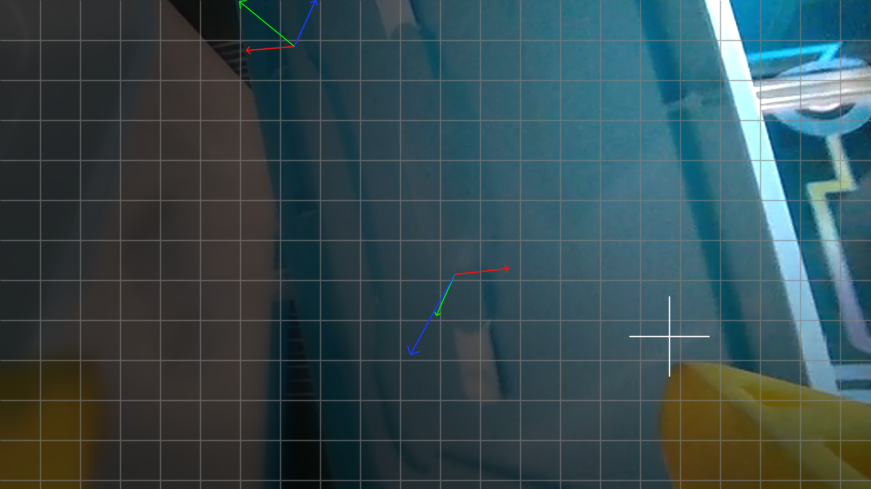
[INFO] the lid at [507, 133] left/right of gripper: Right.
